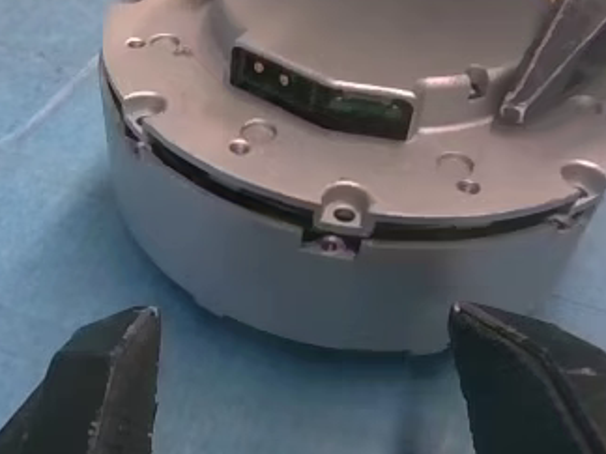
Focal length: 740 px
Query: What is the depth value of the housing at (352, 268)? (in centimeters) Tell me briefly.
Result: Maybe 10.2 centimetres.
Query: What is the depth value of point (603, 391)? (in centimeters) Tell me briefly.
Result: Maybe 7.8 centimetres.
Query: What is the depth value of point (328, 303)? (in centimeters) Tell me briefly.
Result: Maybe 10.9 centimetres.
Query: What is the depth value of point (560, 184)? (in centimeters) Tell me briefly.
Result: Maybe 10.1 centimetres.
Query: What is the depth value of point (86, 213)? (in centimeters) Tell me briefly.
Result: Maybe 14.3 centimetres.
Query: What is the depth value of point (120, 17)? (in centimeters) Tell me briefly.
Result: Maybe 12.6 centimetres.
